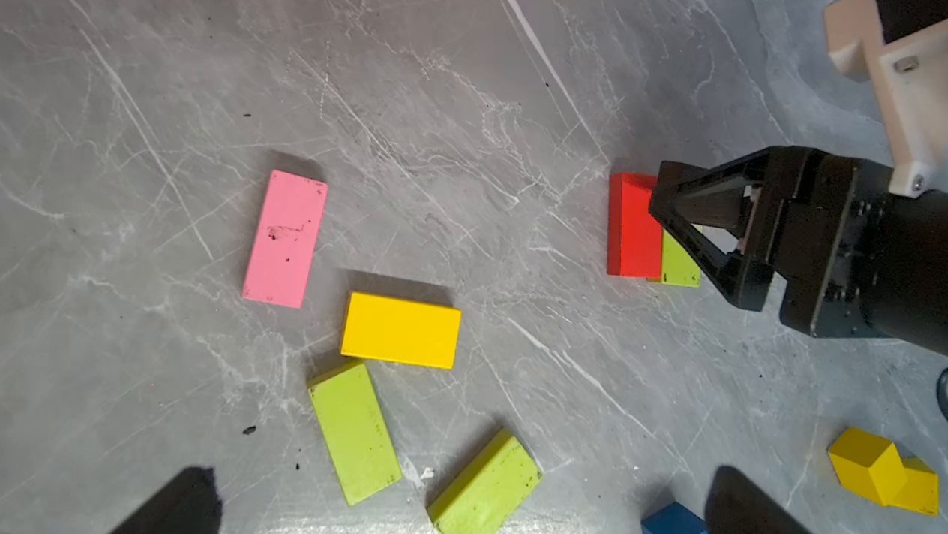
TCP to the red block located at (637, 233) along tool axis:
0.211 meters
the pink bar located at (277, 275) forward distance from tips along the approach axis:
0.148 meters
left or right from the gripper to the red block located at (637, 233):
right
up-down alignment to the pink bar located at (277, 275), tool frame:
down by 0.051 meters
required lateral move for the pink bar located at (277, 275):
left
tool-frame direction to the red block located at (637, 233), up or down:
down
